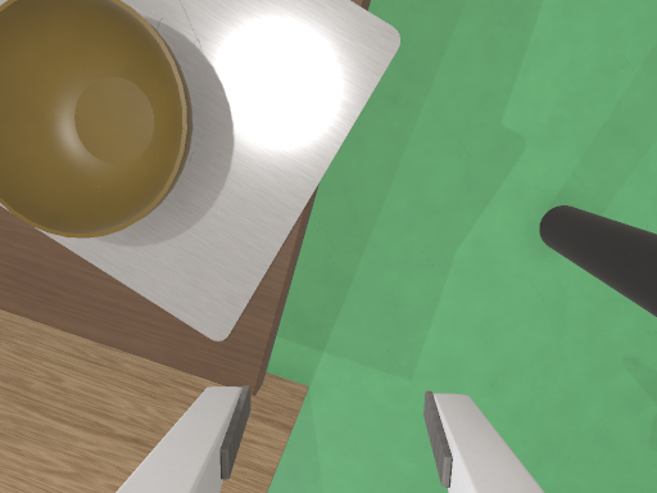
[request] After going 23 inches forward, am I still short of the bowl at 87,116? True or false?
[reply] false
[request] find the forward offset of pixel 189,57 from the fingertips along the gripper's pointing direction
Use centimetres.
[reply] 32 centimetres from the fingertips.
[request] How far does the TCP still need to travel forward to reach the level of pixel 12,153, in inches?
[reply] Looks like 12 inches.
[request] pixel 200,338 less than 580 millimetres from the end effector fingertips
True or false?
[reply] true
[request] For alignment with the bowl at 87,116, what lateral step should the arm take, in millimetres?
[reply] Approximately 191 millimetres to the left.
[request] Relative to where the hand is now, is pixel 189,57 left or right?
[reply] That's left.
